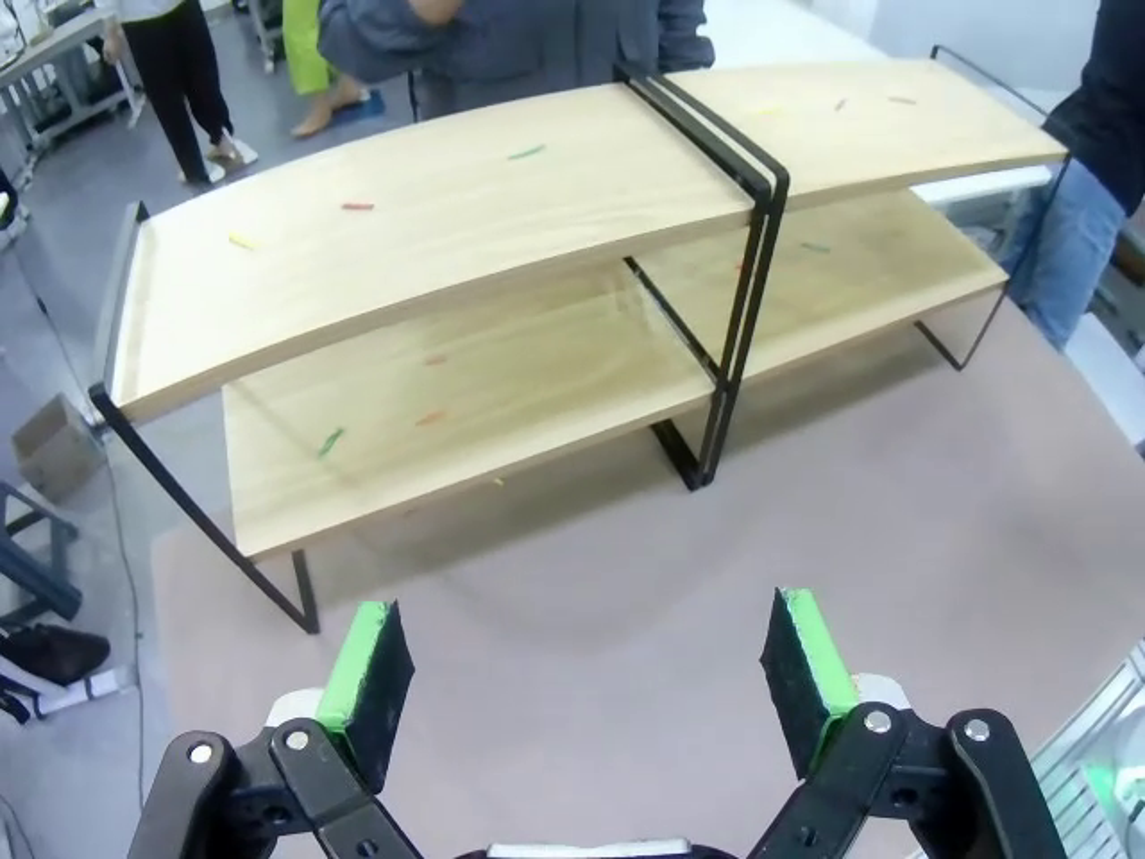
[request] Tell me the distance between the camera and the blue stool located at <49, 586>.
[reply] Roughly 120.7 cm.
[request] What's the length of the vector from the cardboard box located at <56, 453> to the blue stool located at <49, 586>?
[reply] approx 41.3 cm
